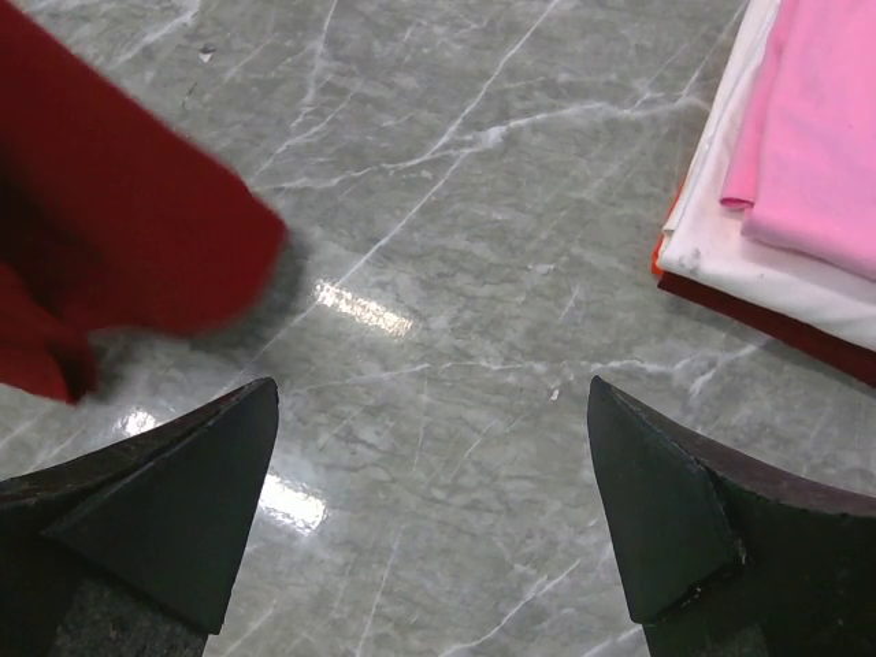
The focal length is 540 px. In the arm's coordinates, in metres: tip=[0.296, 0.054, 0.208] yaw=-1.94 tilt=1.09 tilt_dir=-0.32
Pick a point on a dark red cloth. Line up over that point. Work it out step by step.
Dark red cloth: pixel (846, 356)
Where the gripper would land: (471, 420)
Offset right in the picture ~ 0.221 m
Offset up in the picture ~ 0.036 m
Picture right, in the arm's axes = (cos(yaw), sin(yaw)) = (cos(-1.94), sin(-1.94)) = (-0.361, -0.933)
Picture up, in the arm's axes = (-sin(yaw), cos(yaw)) = (0.933, -0.361)
Move = offset right * picture right + offset up * picture up = 0.221 * (-0.361, -0.933) + 0.036 * (0.933, -0.361) = (-0.046, -0.219) m
Goal = tip + move = (0.296, 0.054) + (-0.046, -0.219) = (0.250, -0.165) m
Length of the move = sqrt((-0.046)**2 + (-0.219)**2) = 0.224 m
Already lined up (within 0.02 m)? 0.224 >= 0.02, so no
